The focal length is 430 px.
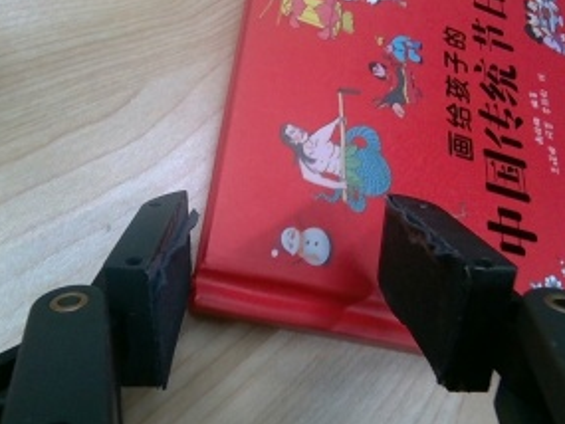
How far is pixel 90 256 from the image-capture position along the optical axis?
0.100 meters

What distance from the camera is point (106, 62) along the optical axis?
0.120 m

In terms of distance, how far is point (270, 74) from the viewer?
4.90 inches

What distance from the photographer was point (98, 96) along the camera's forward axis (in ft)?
0.377

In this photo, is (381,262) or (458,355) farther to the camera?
(381,262)

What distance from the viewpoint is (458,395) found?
0.122 m

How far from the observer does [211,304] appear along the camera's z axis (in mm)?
97

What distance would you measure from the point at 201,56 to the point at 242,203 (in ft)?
0.178

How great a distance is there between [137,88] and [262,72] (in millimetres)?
36

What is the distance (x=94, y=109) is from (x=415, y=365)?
4.42 inches

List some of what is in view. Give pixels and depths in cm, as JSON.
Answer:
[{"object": "red book", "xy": [419, 104], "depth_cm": 14.1}]

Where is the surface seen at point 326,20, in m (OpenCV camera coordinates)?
(0.014, -0.061, 0.140)

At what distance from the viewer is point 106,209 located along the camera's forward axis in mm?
105

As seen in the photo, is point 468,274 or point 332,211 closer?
point 468,274

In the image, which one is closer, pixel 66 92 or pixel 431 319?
pixel 431 319

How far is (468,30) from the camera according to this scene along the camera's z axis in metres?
0.164

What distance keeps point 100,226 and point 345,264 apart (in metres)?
0.062

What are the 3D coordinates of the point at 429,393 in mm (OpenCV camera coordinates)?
(39, 49, 119)
